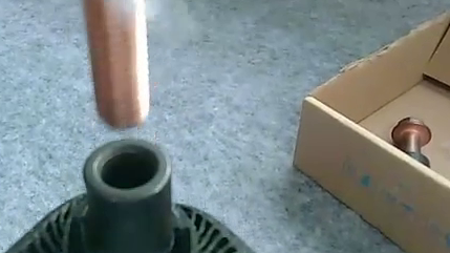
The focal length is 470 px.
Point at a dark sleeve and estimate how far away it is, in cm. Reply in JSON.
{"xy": [126, 210], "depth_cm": 9.7}
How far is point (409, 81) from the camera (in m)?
0.324
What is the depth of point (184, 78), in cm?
35.7
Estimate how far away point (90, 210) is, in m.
0.104
